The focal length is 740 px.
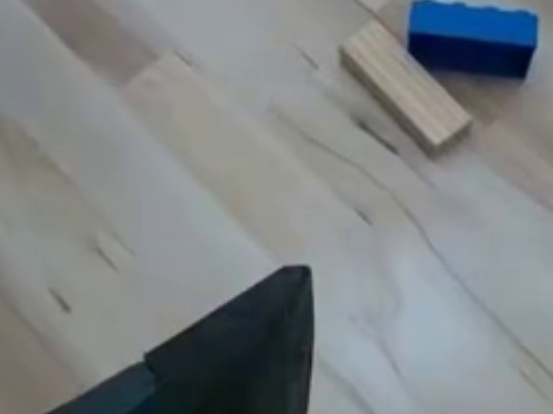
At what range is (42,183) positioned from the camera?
0.38m

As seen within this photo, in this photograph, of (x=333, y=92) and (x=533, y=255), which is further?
(x=333, y=92)

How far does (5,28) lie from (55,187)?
0.10 meters

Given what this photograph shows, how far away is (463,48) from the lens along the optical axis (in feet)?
1.17

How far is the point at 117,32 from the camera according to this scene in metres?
0.41

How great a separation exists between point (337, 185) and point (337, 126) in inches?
1.29

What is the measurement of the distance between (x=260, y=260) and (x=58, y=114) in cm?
13.1

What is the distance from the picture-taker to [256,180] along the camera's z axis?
0.37 m

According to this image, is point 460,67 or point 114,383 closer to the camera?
point 114,383

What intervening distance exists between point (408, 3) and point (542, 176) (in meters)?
0.12

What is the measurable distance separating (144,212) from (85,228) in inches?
1.10

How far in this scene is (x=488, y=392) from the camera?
31.8cm

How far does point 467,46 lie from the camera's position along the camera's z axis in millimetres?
355

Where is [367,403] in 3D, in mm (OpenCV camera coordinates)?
(40, 86, 324)

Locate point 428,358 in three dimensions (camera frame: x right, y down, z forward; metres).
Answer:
(0.069, 0.068, 0.327)

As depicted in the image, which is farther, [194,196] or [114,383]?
[194,196]

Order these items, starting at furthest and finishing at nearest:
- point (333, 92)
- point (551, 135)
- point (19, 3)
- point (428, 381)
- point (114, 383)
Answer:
point (19, 3) → point (333, 92) → point (551, 135) → point (428, 381) → point (114, 383)

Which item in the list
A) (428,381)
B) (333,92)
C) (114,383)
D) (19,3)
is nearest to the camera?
(114,383)

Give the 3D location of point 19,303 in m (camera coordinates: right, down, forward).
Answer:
(-0.113, 0.043, 0.362)

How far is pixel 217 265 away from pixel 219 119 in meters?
0.08

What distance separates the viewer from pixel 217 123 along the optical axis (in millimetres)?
384

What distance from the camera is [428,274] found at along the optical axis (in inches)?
13.40

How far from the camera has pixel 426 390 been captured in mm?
322
